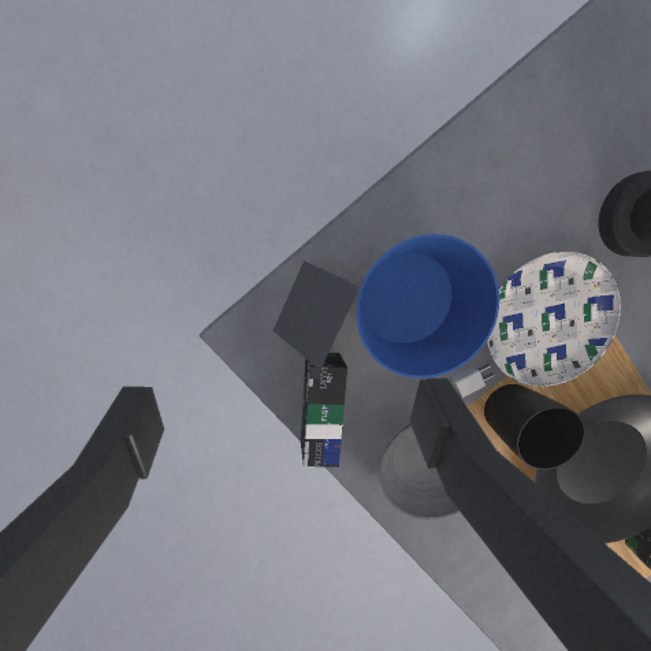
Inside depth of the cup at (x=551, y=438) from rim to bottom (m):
0.068 meters
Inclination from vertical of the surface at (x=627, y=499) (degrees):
70 degrees
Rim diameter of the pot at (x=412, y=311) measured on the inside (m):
0.134 meters
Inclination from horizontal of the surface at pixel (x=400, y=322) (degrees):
0 degrees
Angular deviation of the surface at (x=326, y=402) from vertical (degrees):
90 degrees
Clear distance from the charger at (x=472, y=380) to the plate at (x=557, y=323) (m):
0.006 meters
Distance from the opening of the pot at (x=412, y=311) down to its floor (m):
0.058 meters
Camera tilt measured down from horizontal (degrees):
74 degrees
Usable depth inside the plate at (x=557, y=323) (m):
0.012 meters
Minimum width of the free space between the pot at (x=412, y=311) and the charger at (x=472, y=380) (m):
0.053 meters
